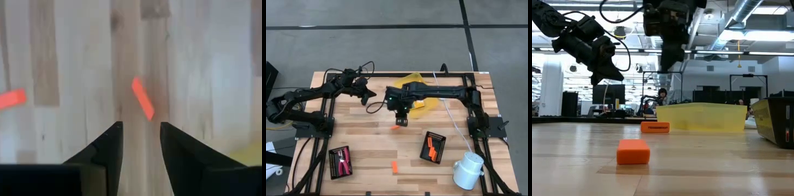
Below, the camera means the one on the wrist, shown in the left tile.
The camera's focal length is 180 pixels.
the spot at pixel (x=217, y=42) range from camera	22.5cm.
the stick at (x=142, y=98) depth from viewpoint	24.6cm.
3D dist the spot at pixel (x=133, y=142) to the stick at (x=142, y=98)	6.4cm.
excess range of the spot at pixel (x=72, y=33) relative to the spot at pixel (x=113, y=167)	18.9cm.
